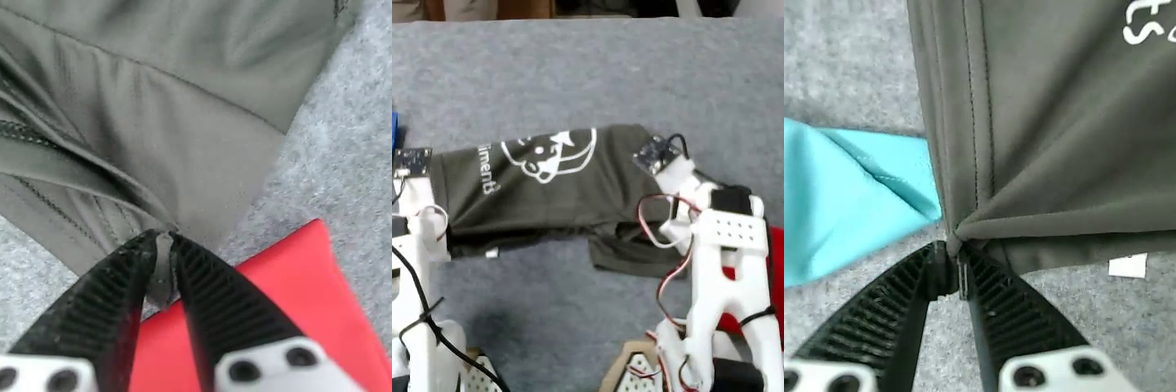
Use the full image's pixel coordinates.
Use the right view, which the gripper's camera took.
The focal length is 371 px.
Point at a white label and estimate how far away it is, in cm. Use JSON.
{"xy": [1128, 266], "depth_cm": 14.5}
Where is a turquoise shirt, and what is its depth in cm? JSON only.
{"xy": [804, 188], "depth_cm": 13.5}
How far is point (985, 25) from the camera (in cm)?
12.8
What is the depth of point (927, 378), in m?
0.160
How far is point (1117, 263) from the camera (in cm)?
14.5
